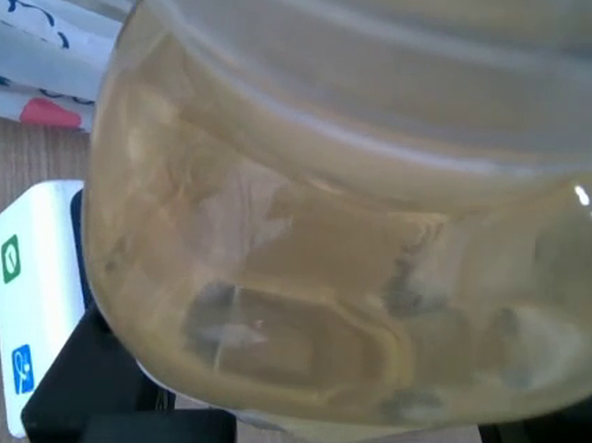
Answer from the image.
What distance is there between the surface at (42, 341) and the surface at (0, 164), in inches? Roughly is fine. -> 4 in.
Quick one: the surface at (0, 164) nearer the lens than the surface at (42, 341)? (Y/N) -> N.
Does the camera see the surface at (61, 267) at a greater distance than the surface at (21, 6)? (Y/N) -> Y.
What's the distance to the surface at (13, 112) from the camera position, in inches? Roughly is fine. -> 8 in.
